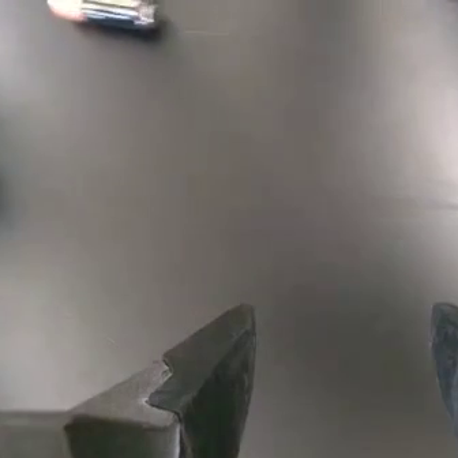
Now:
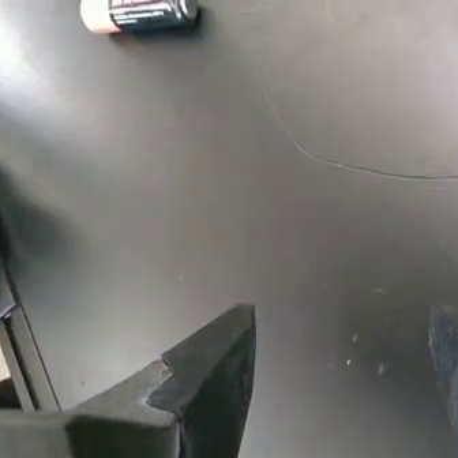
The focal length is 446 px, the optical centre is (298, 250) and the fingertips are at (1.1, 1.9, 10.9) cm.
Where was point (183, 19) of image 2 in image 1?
[147, 26]
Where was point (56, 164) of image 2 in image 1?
[3, 125]
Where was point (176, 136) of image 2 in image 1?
[124, 124]
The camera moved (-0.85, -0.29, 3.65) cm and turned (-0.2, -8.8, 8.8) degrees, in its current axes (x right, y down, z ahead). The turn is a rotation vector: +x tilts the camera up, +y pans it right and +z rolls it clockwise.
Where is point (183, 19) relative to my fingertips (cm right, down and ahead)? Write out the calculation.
Same point in image 1: (147, 26)
Lens distortion: small
With the camera's turn undone = (147, 26) rotated by (0.2, 8.8, -8.8) degrees = (189, 53)
Disparity in y = 53 - 19 = 34 px
Pixels from centre = 53 - 250 = -197 px
Depth = (focal length * move down - pixels from centre * move ahead) / disparity = (446 * (-0.29) - (-197) * 3.65) / 34 = (-129.34 - (-719.05)) / 34 = 589.71 / 34 = 17.3 cm
Right of the camera = (x - centre x) * depth / focal length = (183 - 298) * 17.3 / 446 = -4.5 cm
Down from the camera = (y - centre y) * depth / focal length = (19 - 250) * 17.3 / 446 = -9.0 cm
From the fingertips = (right, down, depth) - fingertips = (-4.5, -9.0, 17.3) - (1.1, 1.9, 10.9) = (-5.6, -10.9, 6.4) cm
Between the fingers? no
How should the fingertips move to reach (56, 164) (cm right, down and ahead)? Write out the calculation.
Same point in image 1: (3, 125)
Lens distortion: small, but the shift is too small to rely on once the turn is undone
Depth ≈ 19.7 cm
Right of the camera = (x - centre x) * depth / focal length = (56 - 298) * 19.7 / 446 = -10.7 cm
Down from the camera = (y - centre y) * depth / focal length = (164 - 250) * 19.7 / 446 = -3.8 cm
From the fingertips = (right, down, depth) - fingertips = (-10.7, -3.8, 19.7) - (1.1, 1.9, 10.9) = (-11.8, -5.7, 8.8) cm
Between the fingers? no
